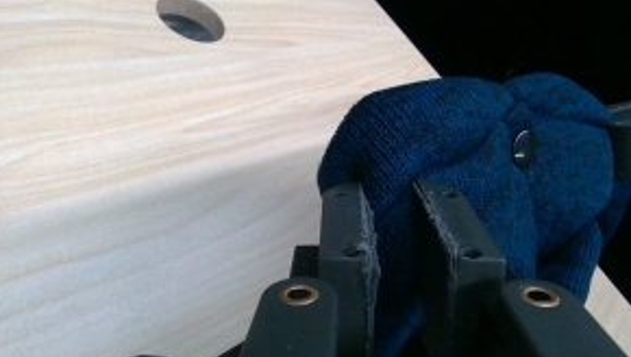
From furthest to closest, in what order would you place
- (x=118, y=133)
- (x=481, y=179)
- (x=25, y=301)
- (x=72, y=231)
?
1. (x=118, y=133)
2. (x=72, y=231)
3. (x=25, y=301)
4. (x=481, y=179)

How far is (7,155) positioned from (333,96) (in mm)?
228

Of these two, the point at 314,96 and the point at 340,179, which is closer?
the point at 340,179

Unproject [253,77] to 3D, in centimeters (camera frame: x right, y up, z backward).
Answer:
(-4.4, 7.4, -34.9)

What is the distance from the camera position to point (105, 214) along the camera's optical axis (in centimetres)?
23.4

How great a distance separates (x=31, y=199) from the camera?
0.727 feet

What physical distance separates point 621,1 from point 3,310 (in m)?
1.254

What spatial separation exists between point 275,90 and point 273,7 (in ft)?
0.351

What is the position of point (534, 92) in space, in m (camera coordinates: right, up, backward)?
(0.081, 0.032, -0.169)

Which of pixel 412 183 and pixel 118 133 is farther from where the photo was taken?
pixel 118 133

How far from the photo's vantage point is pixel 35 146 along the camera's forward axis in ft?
0.780

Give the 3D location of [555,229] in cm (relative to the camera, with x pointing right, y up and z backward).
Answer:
(8.5, -1.8, -16.1)

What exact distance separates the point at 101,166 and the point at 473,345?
22.1cm

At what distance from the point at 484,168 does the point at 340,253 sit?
0.072 meters

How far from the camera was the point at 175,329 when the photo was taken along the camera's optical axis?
0.709ft

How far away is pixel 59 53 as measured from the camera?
0.913ft

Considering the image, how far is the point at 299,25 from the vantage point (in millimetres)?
420

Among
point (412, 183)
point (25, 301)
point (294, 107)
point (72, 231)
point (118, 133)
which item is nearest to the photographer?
point (412, 183)

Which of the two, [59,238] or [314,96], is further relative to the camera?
[314,96]

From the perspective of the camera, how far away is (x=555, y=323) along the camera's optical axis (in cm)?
6.0

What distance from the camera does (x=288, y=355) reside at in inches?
2.28

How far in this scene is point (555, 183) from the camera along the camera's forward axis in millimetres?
159
